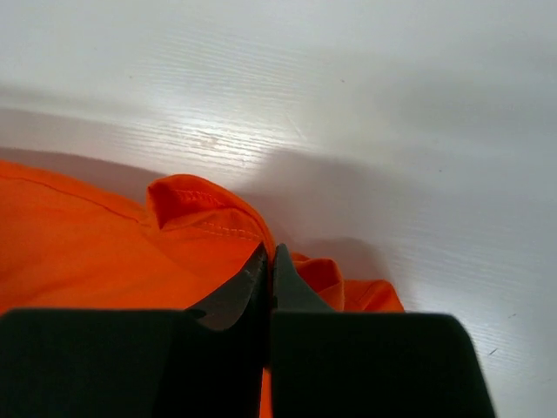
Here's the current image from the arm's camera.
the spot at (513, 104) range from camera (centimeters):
25.1
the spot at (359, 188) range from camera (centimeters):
27.7
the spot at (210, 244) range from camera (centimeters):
25.8
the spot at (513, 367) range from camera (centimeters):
29.4
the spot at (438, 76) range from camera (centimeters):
25.3
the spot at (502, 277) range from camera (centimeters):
27.9
